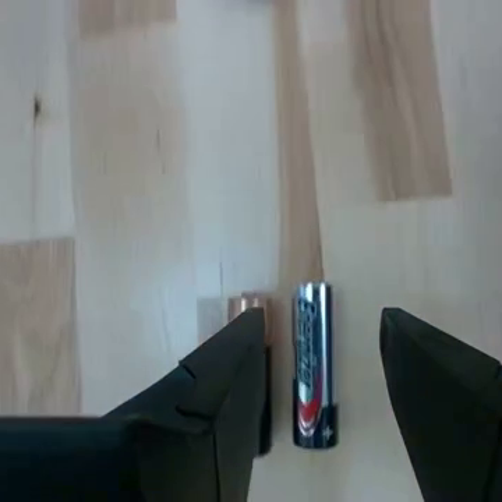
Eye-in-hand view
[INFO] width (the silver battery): 0.4 inches
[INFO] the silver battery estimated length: 1.9 inches
